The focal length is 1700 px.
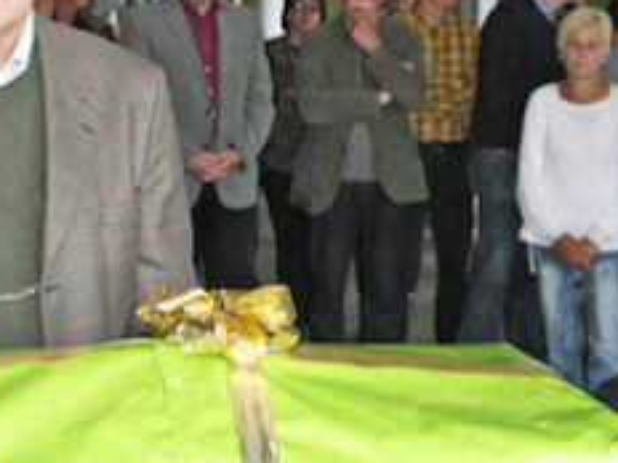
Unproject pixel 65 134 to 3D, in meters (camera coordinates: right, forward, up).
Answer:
(-0.34, 2.35, 0.13)

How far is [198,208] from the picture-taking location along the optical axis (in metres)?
6.79

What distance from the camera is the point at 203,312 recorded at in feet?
5.77

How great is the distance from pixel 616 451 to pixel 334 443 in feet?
0.89

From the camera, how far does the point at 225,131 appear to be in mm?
6538

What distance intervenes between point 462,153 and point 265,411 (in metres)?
6.09

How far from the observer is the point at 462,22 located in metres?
7.86

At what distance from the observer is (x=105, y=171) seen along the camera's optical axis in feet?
7.87

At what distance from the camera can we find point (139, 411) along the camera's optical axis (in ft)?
5.26

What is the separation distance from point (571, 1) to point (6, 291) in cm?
519

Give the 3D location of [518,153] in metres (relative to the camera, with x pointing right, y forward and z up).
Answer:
(0.85, 6.95, 0.32)

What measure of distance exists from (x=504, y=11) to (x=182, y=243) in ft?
15.2

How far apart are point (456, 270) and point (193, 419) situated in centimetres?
604

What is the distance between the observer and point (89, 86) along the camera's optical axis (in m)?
2.42

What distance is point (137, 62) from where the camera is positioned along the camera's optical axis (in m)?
2.52

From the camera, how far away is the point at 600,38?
6089mm

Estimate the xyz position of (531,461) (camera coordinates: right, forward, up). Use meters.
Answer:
(0.21, 1.58, -0.22)

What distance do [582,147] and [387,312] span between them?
4.03 feet
